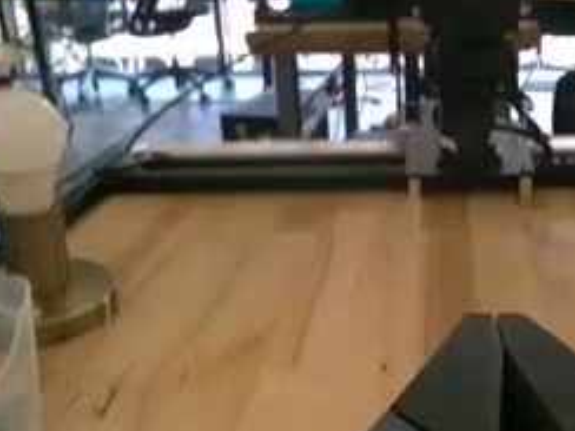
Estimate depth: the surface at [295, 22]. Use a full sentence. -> Along the camera's viewing axis, the surface at [295, 22] is 207.0 centimetres out.
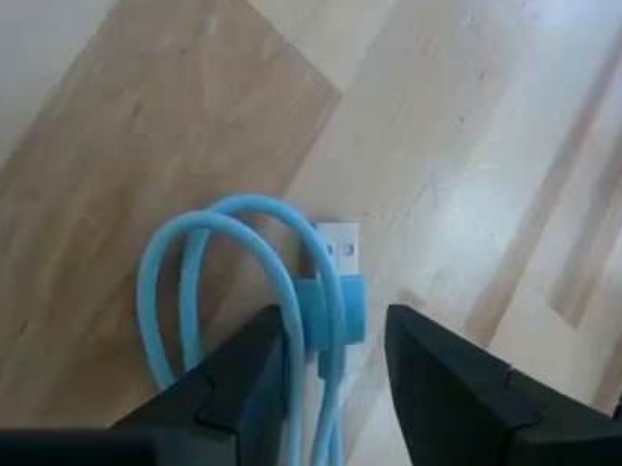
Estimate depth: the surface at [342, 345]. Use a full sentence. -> Along the camera's viewing axis, the surface at [342, 345] is 9.7 centimetres out.
